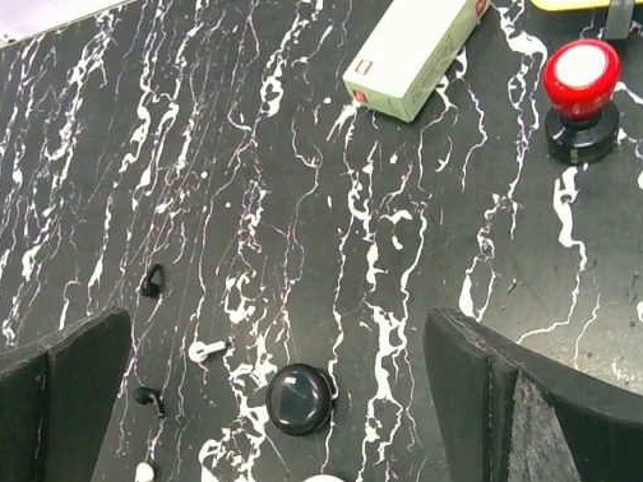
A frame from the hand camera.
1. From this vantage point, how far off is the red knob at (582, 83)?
Looks like 262 millimeters.
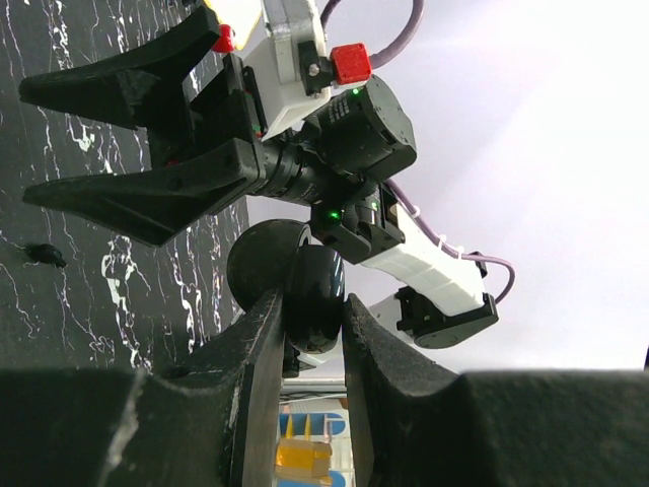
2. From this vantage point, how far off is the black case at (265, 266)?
Looks like 146 millimeters.
